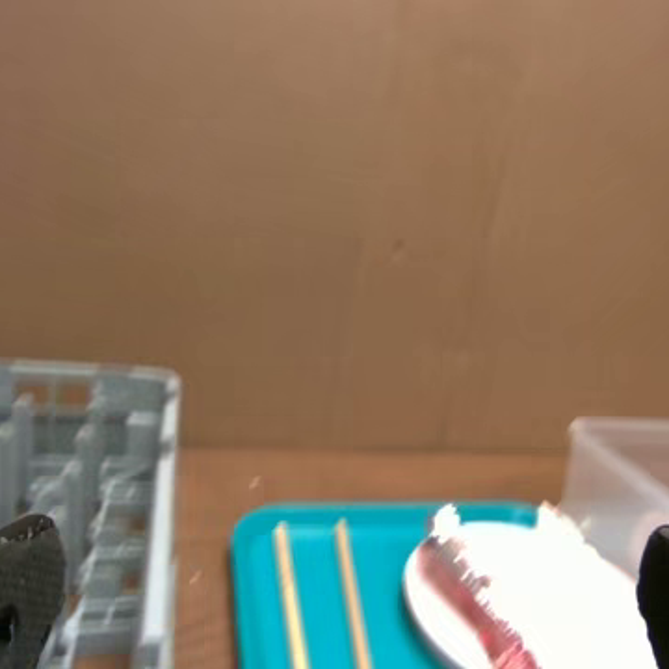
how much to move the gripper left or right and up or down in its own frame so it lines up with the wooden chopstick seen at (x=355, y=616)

1 millimeter to the right, 280 millimeters down

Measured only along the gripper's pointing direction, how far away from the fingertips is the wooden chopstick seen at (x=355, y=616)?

214 millimeters

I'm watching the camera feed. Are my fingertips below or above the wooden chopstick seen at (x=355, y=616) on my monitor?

above

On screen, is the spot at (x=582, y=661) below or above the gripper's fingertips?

below

